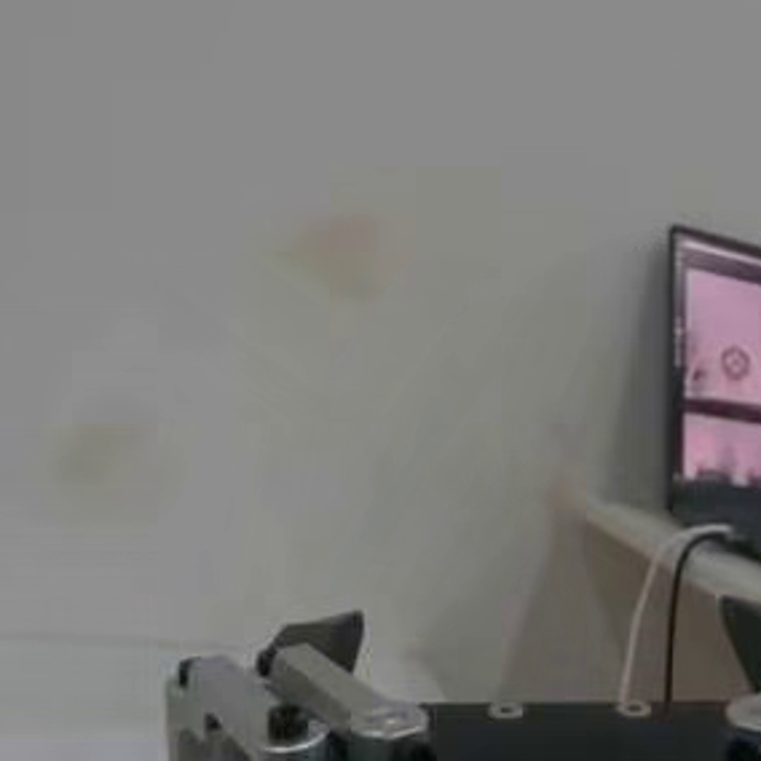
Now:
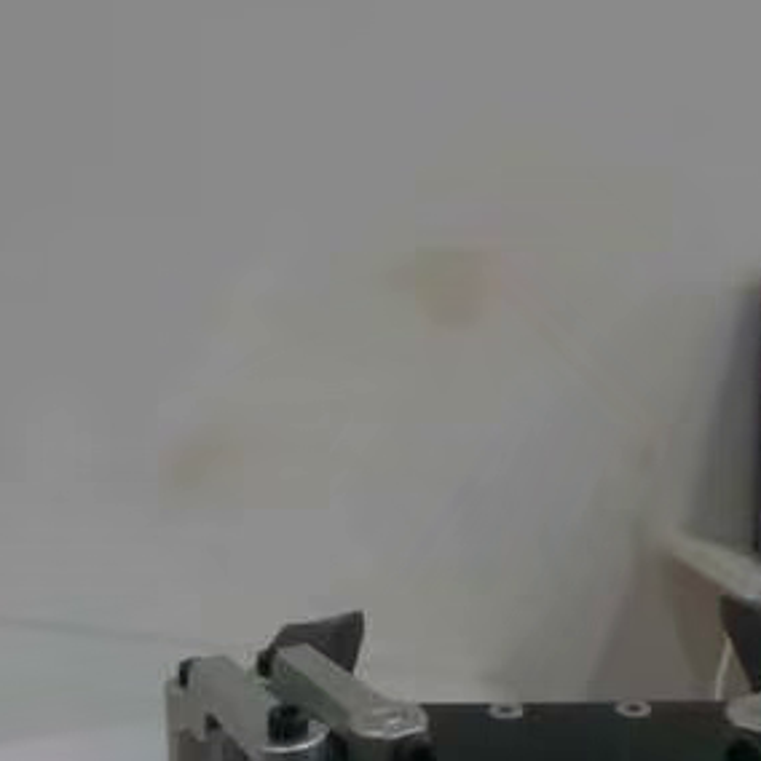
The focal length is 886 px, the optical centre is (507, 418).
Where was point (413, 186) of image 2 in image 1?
[300, 153]
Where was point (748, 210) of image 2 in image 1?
[650, 168]
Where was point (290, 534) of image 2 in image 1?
[190, 523]
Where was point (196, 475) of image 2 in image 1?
[84, 467]
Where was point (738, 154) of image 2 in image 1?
[637, 110]
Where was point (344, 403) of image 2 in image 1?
[239, 383]
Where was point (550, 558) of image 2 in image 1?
[465, 532]
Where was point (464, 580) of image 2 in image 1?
[377, 559]
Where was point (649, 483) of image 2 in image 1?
[562, 450]
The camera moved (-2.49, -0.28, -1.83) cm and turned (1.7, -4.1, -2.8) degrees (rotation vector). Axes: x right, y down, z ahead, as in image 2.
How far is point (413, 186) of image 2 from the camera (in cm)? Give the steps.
Match in image 1: (300, 153)
Lens distortion: small
With the camera's turn undone = (300, 153) rotated by (-1.7, 4.1, 2.8) degrees = (379, 177)
Shift in x = 379 - 413 = -34 px
Pixels from centre = 379 - 507 = -128 px
Depth = (focal length * move right - pixels from centre * move ahead) / shift = (886 * (-2.49) - (-128) * (-1.83)) / (-34) = (-2206.14 - 234.24) / (-34) = -2440.38 / (-34) = 71.8 cm
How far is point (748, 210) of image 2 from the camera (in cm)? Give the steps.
Match in image 1: (650, 168)
Lens distortion: small
With the camera's turn undone = (650, 168) rotated by (-1.7, 4.1, 2.8) degrees = (726, 202)
Shift in x = 726 - 748 = -22 px
Pixels from centre = 726 - 507 = 219 px
Depth = (focal length * move right - pixels from centre * move ahead) / shift = (886 * (-2.49) - 219 * (-1.83)) / (-22) = (-2206.14 - (-400.77)) / (-22) = -1805.37 / (-22) = 82.1 cm
